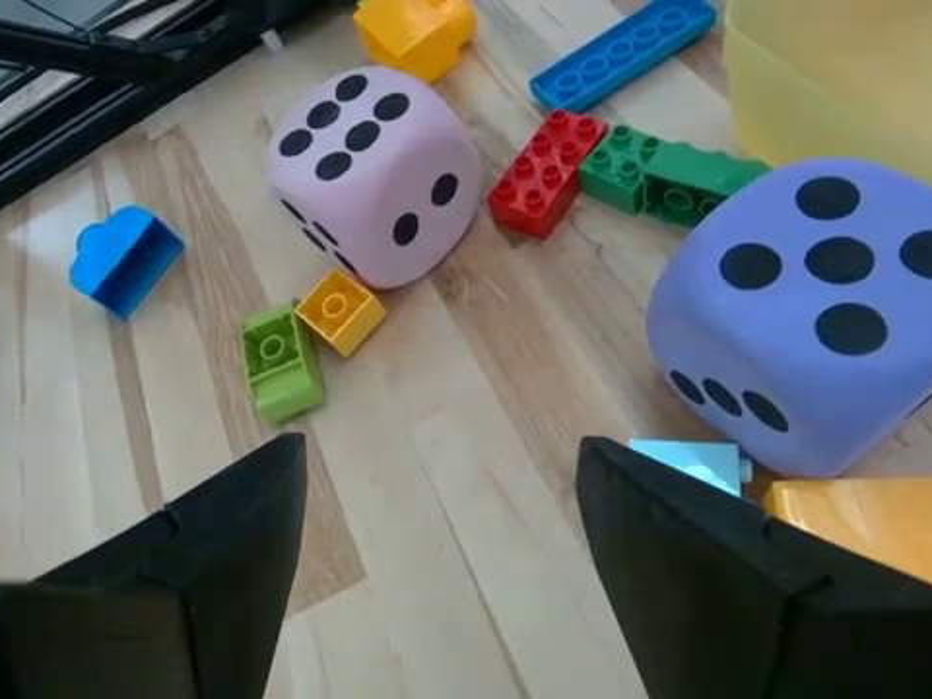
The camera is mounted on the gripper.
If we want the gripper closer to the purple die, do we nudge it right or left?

right

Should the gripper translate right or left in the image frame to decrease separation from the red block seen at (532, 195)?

right

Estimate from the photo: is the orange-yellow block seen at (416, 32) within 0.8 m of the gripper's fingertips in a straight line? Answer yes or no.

yes

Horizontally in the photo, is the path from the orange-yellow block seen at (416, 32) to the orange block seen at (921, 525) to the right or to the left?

right

